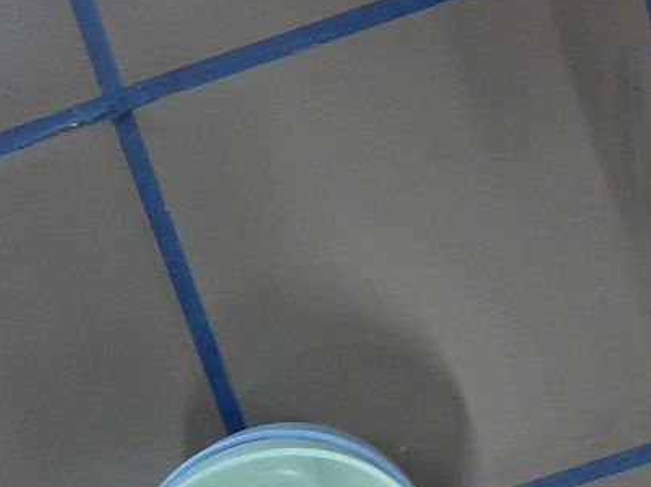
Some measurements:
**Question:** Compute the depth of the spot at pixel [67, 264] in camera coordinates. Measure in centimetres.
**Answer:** 35.7 cm.

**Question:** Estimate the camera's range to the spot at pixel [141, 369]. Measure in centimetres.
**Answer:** 36.2 cm.

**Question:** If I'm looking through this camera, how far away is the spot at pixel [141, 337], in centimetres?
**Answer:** 35.9 cm.

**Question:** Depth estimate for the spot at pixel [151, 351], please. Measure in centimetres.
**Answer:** 36.0 cm.

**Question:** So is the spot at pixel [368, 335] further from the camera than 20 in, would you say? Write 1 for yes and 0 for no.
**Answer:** 0

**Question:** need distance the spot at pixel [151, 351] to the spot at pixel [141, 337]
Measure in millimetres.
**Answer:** 8 mm.

